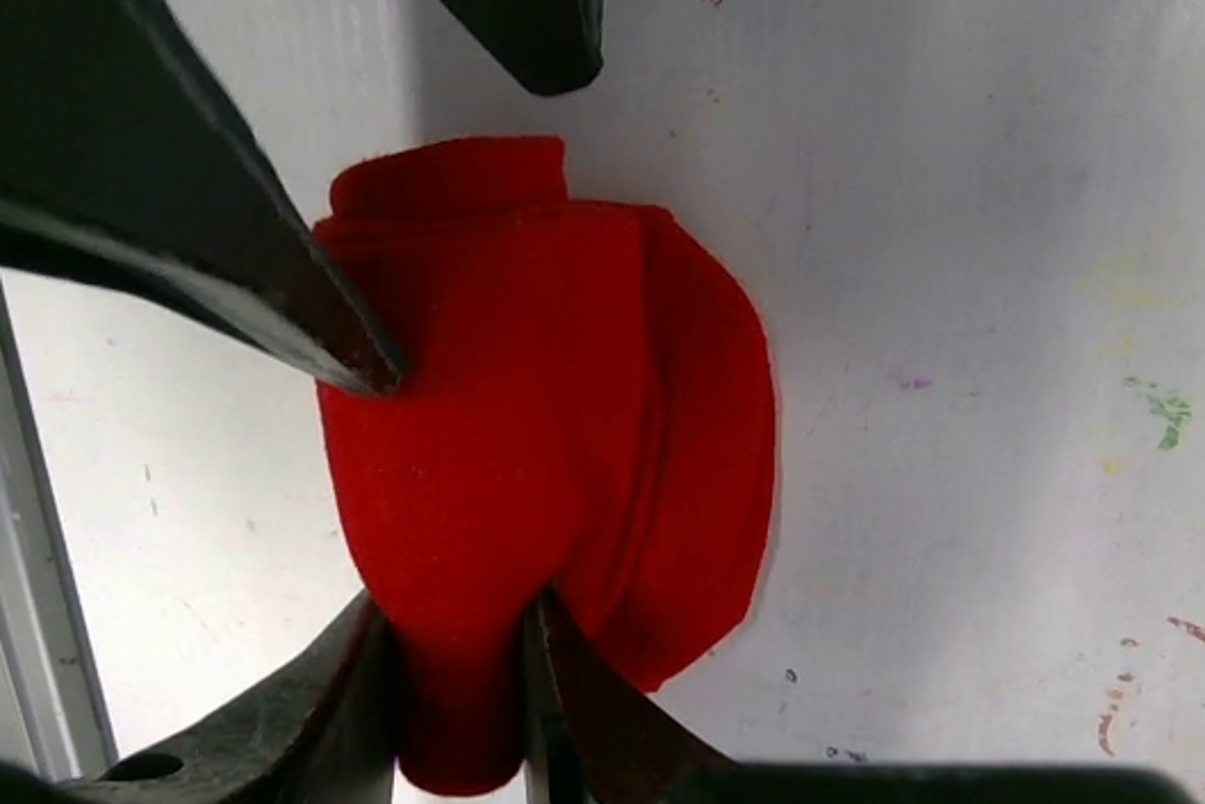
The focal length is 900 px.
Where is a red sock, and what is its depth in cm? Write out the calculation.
Position in the image: (575, 438)
Edges: (338, 494), (773, 401)
Size in the image = √((773 − 338)² + (494 − 401)²) = 445 px
Actual size ≈ 6.3 cm
Depth = focal length × actual size ÷ size in the image = 900 × 6.3 ÷ 445 = 12.7 cm
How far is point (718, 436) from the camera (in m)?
0.13
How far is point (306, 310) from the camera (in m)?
0.08
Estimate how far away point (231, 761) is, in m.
0.08
